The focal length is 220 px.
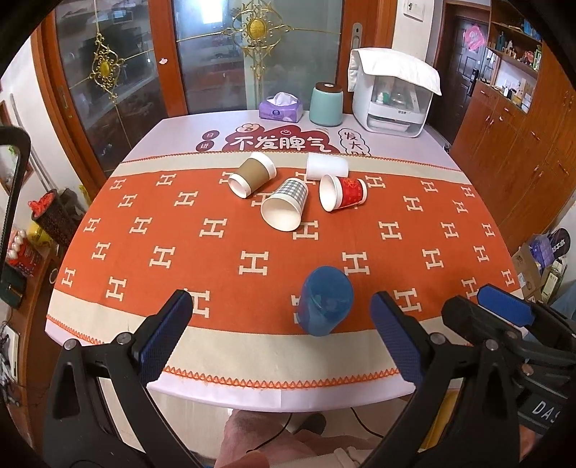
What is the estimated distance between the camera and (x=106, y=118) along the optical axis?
81.9cm

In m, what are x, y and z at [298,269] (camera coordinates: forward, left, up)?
(0.366, -0.026, -0.072)

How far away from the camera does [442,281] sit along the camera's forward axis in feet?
1.119

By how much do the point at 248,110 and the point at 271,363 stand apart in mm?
836

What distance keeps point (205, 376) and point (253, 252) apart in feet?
0.737

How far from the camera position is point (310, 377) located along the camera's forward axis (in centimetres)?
25.5

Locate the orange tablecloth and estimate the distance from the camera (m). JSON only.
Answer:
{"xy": [202, 259], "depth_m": 0.374}

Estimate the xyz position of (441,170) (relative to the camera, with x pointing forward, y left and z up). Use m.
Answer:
(0.571, -0.520, 0.183)

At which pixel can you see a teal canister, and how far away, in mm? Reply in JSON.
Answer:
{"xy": [326, 104], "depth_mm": 636}

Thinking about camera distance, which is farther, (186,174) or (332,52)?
(332,52)

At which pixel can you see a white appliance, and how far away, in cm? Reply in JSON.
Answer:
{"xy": [392, 97], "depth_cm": 58.9}

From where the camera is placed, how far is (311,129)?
680 mm

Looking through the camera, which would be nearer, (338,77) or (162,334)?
(162,334)

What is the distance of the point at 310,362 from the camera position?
0.270 m

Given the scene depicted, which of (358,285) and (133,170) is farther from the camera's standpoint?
(133,170)

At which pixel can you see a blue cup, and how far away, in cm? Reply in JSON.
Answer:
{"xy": [326, 301], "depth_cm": 23.0}

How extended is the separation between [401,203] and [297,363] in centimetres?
40.9

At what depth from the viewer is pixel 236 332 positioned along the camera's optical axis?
297 millimetres

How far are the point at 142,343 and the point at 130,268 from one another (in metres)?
0.378

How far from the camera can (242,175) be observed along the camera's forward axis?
0.432 meters

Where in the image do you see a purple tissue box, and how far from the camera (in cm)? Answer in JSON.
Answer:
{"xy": [281, 110], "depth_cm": 68.1}

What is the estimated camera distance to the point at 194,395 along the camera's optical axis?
22.9 cm
